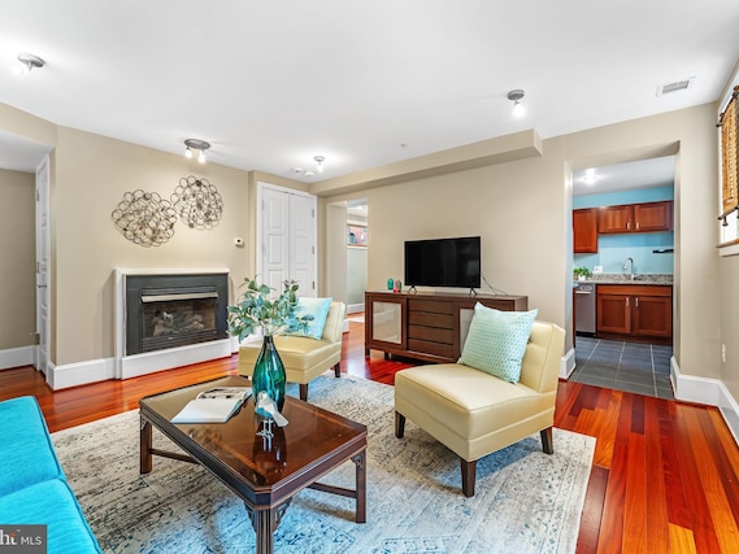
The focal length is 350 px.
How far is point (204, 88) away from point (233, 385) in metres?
2.11

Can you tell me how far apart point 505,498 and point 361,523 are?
70 cm

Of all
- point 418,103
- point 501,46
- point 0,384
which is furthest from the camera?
point 0,384

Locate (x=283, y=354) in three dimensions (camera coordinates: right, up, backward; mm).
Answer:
(-699, -637, -2884)

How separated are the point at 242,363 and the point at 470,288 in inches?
95.4

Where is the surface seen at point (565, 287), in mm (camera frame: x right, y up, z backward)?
(1941, -103, -3461)

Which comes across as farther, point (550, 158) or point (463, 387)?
point (550, 158)

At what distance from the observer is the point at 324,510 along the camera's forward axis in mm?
1593

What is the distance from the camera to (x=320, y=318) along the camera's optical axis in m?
3.31

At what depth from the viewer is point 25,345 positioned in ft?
13.1

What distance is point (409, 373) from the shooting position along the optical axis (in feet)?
7.07

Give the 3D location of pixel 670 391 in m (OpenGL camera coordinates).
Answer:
(2.66, -1.01, -3.08)

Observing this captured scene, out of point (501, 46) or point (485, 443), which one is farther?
point (501, 46)

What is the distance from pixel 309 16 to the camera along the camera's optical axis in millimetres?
1832

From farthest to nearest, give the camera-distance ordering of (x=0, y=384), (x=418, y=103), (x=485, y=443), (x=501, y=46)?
(x=0, y=384), (x=418, y=103), (x=501, y=46), (x=485, y=443)

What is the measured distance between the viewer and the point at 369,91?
259 cm

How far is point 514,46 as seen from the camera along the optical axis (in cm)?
206

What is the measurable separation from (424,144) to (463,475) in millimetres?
3095

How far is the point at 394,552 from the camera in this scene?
1.35 m

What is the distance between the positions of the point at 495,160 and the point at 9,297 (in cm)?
547

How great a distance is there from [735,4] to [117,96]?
152 inches

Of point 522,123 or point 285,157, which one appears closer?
point 522,123

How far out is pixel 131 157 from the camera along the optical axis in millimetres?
3675
